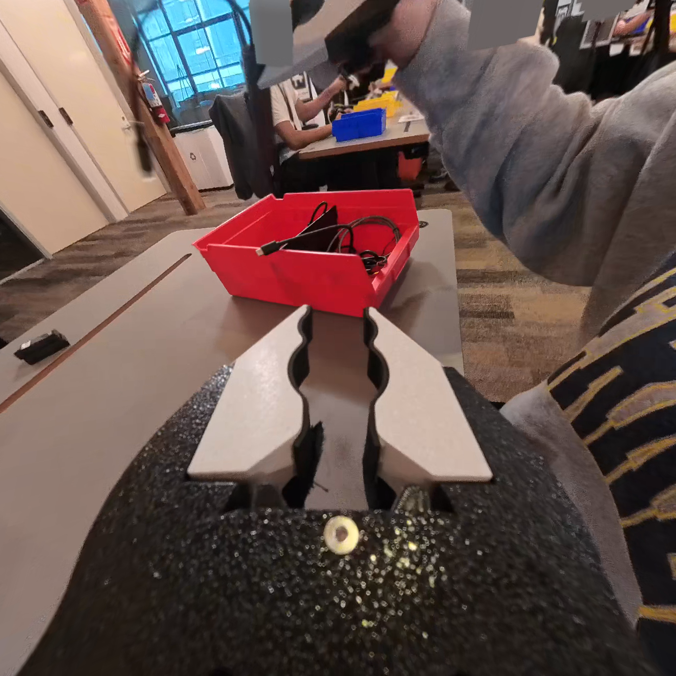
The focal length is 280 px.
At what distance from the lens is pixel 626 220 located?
23.8cm

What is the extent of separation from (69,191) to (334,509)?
4.834 meters

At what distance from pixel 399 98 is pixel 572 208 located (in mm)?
2140

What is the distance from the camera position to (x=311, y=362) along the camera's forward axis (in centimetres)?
35.1

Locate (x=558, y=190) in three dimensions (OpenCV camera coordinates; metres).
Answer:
(0.220, -0.147, 0.283)

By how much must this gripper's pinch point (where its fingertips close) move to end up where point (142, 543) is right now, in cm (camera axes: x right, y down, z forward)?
(-3.6, 5.3, -10.0)

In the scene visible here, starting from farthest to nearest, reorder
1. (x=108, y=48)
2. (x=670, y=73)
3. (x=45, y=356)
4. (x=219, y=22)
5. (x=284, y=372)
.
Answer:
1. (x=219, y=22)
2. (x=108, y=48)
3. (x=45, y=356)
4. (x=670, y=73)
5. (x=284, y=372)

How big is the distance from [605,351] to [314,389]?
0.811 feet

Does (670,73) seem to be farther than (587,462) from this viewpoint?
Yes

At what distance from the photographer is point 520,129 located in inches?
10.59

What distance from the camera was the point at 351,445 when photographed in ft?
0.867

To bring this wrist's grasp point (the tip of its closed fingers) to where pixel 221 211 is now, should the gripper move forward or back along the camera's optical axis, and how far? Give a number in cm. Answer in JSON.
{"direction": "forward", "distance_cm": 323.7}

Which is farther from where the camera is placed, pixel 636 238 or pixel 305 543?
pixel 636 238

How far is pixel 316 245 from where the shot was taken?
0.477 meters

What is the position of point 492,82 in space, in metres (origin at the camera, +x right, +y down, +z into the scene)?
(0.141, -0.233, 0.259)

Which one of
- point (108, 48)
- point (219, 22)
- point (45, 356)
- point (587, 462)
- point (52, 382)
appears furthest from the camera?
point (219, 22)

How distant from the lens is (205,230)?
0.790 meters

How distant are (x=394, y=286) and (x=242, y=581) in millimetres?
423

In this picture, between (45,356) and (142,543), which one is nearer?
(142,543)

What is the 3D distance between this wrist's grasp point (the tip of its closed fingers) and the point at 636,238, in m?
0.269

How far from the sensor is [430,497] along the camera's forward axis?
0.065 metres

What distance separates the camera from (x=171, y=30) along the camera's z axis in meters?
4.162

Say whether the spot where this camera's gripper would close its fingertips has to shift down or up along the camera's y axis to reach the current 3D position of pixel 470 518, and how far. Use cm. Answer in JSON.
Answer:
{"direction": "down", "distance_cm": 5.0}

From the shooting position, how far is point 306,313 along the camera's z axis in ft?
0.409

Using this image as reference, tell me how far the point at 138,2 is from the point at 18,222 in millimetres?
3659

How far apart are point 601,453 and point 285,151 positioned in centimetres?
222.0

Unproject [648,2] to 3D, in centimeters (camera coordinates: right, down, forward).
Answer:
(270.5, -292.6, 247.4)
